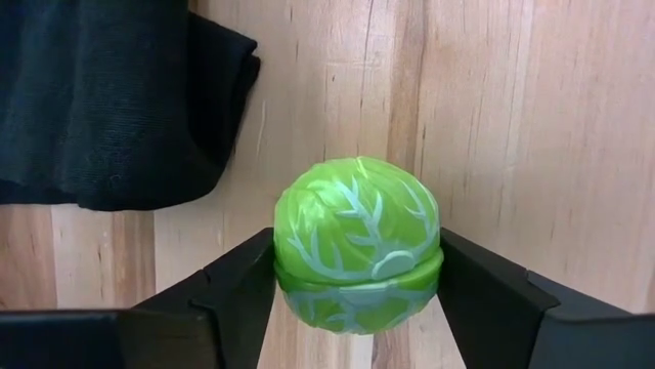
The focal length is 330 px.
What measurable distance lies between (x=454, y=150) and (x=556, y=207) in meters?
0.039

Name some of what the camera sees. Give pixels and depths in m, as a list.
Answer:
- light green cabbage ball [358,252]: 0.076 m

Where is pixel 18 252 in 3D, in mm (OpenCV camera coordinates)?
(-123, 26, 130)

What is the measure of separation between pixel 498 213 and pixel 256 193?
83 millimetres

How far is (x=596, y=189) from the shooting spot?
0.350 feet

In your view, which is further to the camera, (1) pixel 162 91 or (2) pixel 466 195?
(2) pixel 466 195

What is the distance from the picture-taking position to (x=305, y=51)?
0.358 feet

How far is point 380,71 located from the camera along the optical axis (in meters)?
0.108

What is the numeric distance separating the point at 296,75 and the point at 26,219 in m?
0.119

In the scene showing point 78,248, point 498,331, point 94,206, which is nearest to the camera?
point 498,331

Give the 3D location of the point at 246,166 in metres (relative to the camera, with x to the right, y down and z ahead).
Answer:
(-0.029, -0.007, 0.116)

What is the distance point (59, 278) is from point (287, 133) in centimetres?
10.8

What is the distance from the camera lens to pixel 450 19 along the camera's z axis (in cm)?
10.3

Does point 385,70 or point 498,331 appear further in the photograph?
point 385,70

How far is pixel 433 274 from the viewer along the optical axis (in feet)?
0.270

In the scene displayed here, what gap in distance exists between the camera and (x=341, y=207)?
0.075 meters

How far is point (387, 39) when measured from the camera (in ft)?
0.348

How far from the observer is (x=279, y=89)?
0.366ft
